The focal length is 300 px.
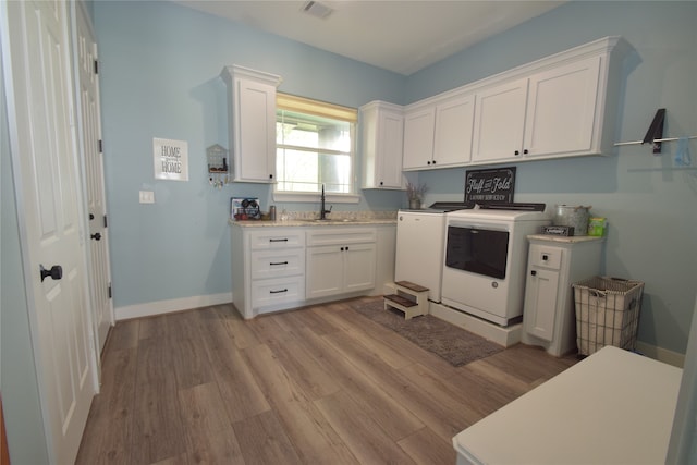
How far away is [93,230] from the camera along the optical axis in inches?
86.7

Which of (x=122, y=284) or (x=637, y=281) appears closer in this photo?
(x=637, y=281)

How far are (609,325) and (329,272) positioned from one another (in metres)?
2.34

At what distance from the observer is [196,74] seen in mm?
2975

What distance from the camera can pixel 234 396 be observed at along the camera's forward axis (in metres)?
1.79

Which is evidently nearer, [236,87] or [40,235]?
[40,235]

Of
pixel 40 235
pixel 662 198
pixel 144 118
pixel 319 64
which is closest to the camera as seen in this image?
pixel 40 235

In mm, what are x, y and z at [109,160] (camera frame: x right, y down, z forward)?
(-2096, -630, 2672)

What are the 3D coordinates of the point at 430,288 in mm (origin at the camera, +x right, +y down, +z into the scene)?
(843, 569, 3123)

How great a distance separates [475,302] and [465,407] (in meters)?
1.15

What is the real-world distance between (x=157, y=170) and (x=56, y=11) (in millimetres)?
1513

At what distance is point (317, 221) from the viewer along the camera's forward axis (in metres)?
3.36

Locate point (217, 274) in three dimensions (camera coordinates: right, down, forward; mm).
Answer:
(-1399, 453, 3248)

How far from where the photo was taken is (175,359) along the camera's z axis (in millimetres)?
2156

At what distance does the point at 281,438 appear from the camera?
150cm

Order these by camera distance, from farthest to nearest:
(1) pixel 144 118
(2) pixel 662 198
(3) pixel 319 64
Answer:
1. (3) pixel 319 64
2. (1) pixel 144 118
3. (2) pixel 662 198

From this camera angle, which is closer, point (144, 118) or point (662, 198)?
point (662, 198)

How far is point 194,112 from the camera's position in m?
2.99

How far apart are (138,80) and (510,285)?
3.68m

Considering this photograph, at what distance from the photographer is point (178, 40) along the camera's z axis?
9.45ft

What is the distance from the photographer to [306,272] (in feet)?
10.3

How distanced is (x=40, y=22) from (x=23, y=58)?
339 millimetres

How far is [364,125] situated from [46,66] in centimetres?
320
